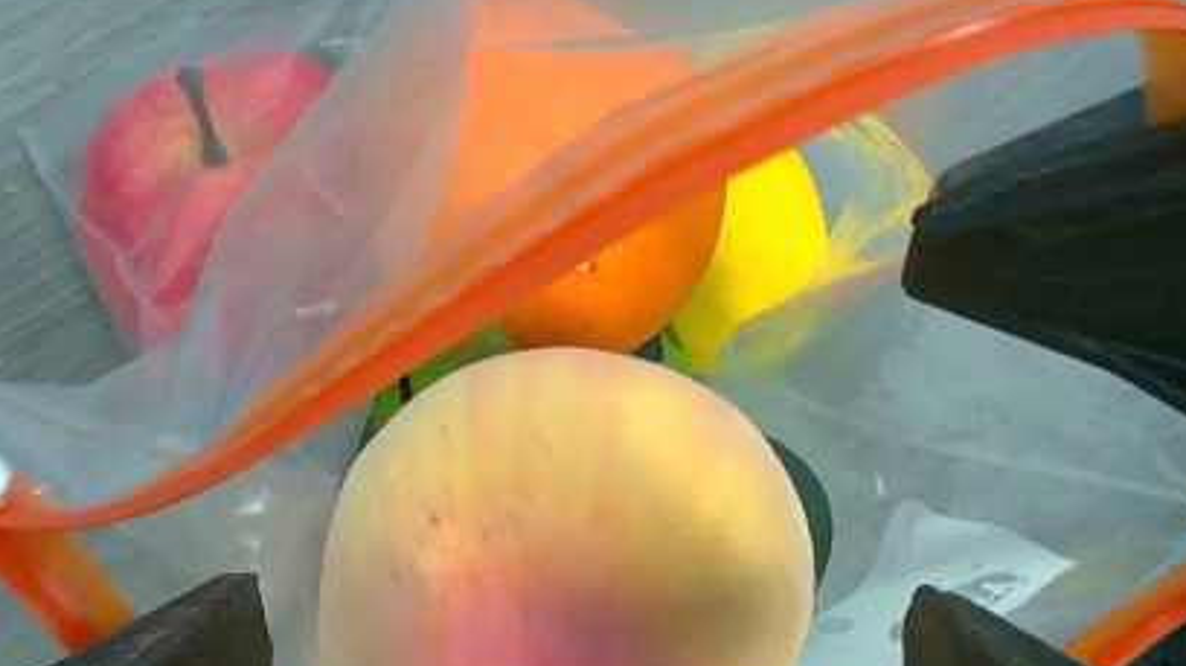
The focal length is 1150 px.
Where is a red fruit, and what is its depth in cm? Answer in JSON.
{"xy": [187, 138], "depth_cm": 24.8}
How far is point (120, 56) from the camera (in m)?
0.305
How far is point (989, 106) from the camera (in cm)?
41.7
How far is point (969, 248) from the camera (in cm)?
13.4
